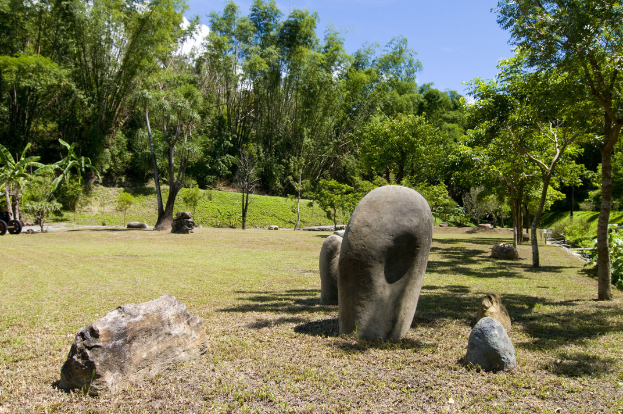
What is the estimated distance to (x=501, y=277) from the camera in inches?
430

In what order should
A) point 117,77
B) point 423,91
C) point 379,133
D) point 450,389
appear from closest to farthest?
point 450,389, point 379,133, point 117,77, point 423,91

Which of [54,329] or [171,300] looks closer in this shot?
[171,300]

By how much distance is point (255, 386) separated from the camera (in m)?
3.69

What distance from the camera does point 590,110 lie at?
879 cm

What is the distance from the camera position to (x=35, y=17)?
26.7m

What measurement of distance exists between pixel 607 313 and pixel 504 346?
3.48 metres

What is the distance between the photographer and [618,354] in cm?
445

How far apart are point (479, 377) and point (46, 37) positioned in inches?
1280

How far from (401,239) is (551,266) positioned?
10.8 metres

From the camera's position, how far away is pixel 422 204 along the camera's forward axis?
4984mm

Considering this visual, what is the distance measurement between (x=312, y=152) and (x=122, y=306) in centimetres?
3509

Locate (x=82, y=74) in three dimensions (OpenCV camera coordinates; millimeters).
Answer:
(-15492, -8957, 29469)

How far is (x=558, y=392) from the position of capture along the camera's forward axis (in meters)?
3.56

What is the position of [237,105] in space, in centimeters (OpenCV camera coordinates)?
(-651, -898, 3850)

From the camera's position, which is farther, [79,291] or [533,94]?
[533,94]

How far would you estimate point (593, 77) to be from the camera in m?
7.97

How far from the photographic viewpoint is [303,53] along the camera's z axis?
3441 cm

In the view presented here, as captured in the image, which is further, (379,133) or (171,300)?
(379,133)

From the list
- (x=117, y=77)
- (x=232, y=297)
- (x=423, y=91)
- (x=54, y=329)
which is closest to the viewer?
(x=54, y=329)

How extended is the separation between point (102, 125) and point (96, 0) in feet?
26.1

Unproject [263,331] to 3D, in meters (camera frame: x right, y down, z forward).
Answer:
(-0.58, 1.51, 5.26)

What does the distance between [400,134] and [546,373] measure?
1973cm
